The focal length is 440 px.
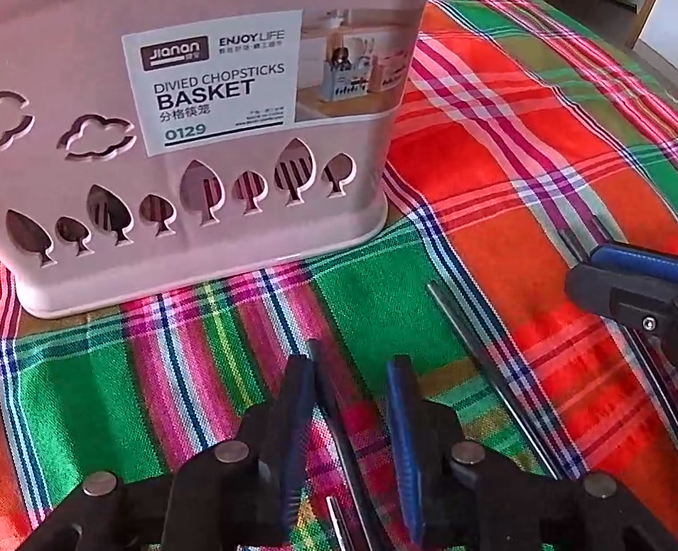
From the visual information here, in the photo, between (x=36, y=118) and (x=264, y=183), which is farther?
(x=264, y=183)

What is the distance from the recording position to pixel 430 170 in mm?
175

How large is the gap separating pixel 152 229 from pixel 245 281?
3.6 cm

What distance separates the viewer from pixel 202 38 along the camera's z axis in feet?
0.256

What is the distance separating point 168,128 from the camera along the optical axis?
3.74 inches

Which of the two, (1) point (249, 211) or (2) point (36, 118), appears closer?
(2) point (36, 118)

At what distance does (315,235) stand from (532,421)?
3.76 inches

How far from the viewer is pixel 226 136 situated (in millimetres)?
104

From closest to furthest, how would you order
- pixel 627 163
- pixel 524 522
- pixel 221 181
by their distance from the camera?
1. pixel 524 522
2. pixel 221 181
3. pixel 627 163

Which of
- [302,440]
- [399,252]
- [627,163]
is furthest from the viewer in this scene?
[627,163]

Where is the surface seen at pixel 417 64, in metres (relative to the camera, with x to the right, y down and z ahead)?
(0.044, -0.120, 0.226)

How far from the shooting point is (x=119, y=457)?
0.109 meters

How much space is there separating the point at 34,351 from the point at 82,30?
0.105 meters

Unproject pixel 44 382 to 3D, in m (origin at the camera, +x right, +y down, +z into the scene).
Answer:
(-0.095, 0.036, 0.115)

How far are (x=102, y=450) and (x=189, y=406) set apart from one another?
0.031 m

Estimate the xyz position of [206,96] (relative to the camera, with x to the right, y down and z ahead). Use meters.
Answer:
(-0.031, -0.041, 0.091)

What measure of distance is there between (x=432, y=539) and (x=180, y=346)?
9.4 centimetres

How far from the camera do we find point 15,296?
130 millimetres

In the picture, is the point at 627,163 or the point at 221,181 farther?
the point at 627,163

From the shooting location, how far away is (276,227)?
14.1cm

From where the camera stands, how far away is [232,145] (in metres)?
0.107

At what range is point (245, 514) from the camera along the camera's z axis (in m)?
0.069

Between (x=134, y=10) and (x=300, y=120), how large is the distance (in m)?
0.052
